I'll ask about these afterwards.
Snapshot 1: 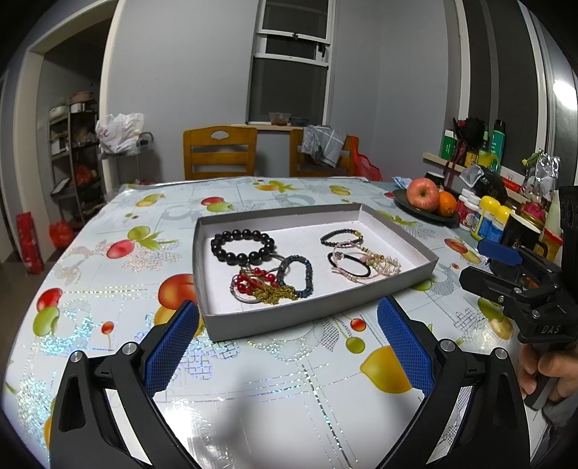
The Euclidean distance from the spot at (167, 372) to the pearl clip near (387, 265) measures 29.3 centimetres.
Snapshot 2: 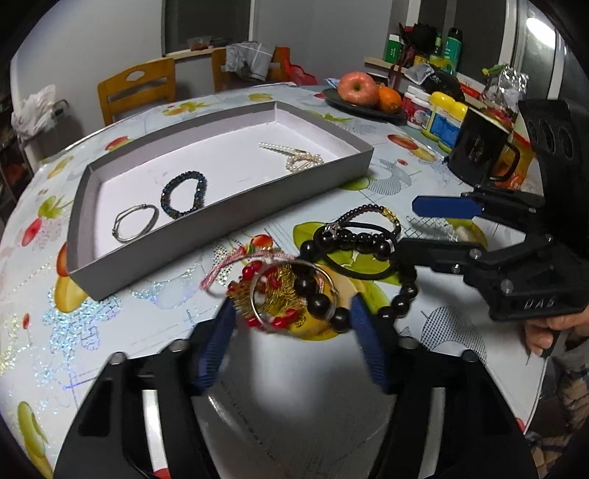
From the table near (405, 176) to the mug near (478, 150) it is 14.8 centimetres.
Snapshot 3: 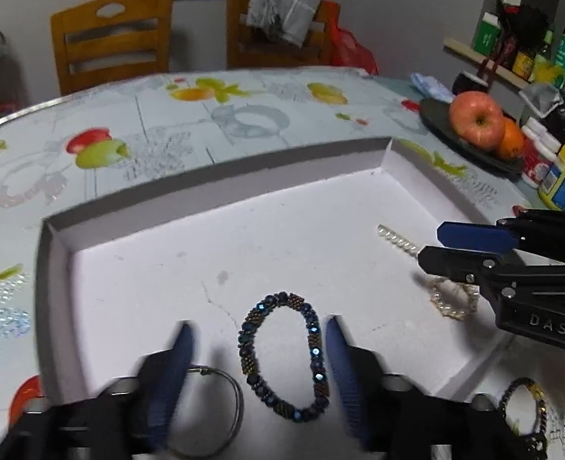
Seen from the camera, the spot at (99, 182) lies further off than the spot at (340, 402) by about 9.0 centimetres.
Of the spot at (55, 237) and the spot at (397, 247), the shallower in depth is the spot at (55, 237).
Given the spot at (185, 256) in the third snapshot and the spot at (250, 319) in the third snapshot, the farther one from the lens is the spot at (185, 256) in the third snapshot.
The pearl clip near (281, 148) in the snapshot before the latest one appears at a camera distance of 25.2 centimetres.
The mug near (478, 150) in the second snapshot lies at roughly 23.6 centimetres from the camera.
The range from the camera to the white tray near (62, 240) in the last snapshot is 15.8 centimetres.
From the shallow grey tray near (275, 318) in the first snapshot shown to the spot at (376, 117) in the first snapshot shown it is 159.6 centimetres.
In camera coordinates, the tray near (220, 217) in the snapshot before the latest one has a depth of 15.1 centimetres.
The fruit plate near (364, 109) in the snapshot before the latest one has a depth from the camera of 38.2 centimetres.
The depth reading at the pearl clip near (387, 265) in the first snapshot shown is 29.2 centimetres.
